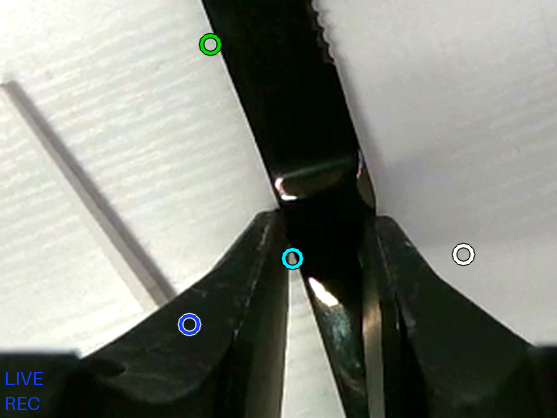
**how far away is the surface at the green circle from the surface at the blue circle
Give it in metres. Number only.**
0.064

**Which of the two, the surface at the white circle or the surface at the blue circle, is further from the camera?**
surface at the white circle

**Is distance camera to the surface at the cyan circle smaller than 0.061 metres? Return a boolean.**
False

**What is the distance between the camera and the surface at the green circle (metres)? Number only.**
0.137

